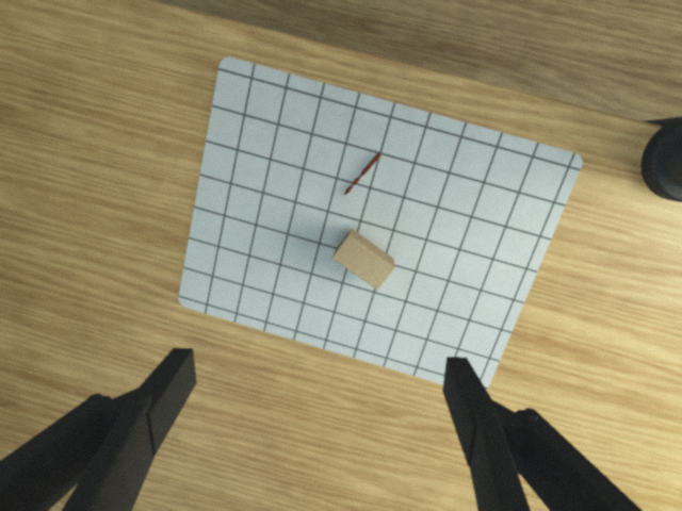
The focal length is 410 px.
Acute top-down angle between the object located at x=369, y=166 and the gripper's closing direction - 51°
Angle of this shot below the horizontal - 75°
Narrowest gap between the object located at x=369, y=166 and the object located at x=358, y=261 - 40 millimetres
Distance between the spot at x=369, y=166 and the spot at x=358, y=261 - 109 millimetres
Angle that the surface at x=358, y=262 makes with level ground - 0°
